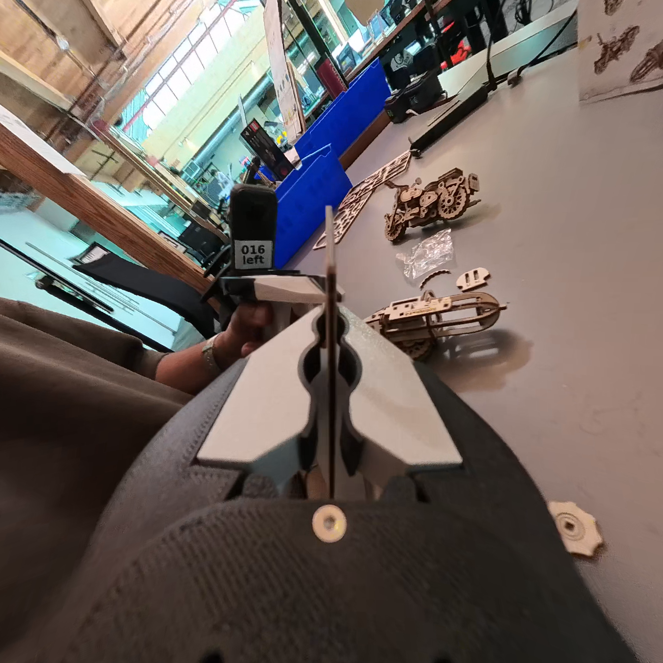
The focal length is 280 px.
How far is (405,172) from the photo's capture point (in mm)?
505

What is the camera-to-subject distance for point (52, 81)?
155.36 inches

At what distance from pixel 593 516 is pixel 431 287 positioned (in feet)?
0.67

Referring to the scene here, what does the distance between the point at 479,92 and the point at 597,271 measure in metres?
0.44

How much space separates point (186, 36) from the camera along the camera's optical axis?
177.20 inches

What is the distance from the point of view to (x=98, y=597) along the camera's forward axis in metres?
0.04

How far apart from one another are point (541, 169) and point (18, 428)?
0.50 m

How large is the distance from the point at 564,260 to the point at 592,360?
86 millimetres

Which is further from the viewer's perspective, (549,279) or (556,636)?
(549,279)

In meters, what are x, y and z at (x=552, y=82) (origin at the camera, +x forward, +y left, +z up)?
(0.356, -0.283, 0.319)

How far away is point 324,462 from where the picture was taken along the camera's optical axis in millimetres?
237

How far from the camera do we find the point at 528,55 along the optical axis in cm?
45.1

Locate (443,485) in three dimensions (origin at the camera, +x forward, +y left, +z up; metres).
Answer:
(0.060, -0.024, -0.033)

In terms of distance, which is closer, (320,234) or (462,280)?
(462,280)

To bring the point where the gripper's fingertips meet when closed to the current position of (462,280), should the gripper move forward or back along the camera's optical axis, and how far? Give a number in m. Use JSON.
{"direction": "forward", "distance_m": 0.103}

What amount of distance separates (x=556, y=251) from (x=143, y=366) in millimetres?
464

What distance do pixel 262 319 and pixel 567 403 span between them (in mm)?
203

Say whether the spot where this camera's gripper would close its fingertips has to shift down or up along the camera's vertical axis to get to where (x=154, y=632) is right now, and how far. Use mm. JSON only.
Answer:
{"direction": "down", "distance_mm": 56}

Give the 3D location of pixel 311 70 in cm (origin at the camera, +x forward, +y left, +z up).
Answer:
(460.4, 33.4, 432.4)

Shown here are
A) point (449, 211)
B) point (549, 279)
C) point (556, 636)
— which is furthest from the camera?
point (449, 211)

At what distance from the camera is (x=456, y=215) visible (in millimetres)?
305

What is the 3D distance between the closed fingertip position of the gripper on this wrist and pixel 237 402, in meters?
0.09

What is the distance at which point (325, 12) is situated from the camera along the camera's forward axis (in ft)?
13.91

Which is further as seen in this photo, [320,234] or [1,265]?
[1,265]

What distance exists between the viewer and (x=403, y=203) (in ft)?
1.17

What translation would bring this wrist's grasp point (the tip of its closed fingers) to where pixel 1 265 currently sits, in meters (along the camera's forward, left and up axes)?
(3.205, 3.987, 0.788)

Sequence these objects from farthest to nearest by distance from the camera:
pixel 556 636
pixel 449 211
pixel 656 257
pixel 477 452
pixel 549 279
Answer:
1. pixel 449 211
2. pixel 549 279
3. pixel 656 257
4. pixel 477 452
5. pixel 556 636
